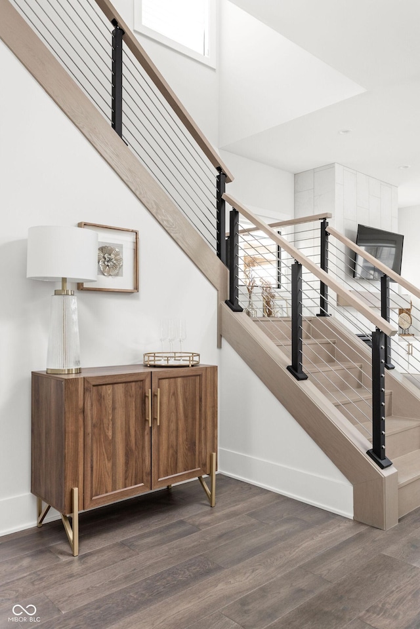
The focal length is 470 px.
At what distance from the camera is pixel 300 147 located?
5.57 metres

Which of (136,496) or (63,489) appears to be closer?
(63,489)

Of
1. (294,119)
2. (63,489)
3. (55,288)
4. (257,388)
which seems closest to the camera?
(63,489)

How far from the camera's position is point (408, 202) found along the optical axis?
8.06 m

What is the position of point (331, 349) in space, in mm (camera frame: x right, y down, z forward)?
(1072, 311, 4191)

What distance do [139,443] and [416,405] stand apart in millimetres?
2203

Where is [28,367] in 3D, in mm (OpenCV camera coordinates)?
(-980, 285, 2559)

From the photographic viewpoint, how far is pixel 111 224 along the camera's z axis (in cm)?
292

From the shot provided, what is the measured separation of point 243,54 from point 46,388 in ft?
14.7

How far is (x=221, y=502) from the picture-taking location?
2.89 meters

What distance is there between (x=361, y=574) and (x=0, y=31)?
316 centimetres

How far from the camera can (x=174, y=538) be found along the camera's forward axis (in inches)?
94.2

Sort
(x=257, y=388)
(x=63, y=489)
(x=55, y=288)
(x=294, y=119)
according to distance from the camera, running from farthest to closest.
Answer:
(x=294, y=119) → (x=257, y=388) → (x=55, y=288) → (x=63, y=489)

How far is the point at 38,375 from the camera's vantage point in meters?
2.47

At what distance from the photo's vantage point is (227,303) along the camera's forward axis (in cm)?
349

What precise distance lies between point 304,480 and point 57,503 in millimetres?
1459

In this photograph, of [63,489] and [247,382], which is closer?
[63,489]

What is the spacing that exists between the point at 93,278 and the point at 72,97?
1116 mm

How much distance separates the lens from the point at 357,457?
2.61m

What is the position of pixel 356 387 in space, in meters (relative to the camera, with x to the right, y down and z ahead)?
(1.18, 0.59, 3.83)

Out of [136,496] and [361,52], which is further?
[361,52]

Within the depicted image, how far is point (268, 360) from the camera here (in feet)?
10.3

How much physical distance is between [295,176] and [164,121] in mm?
2478
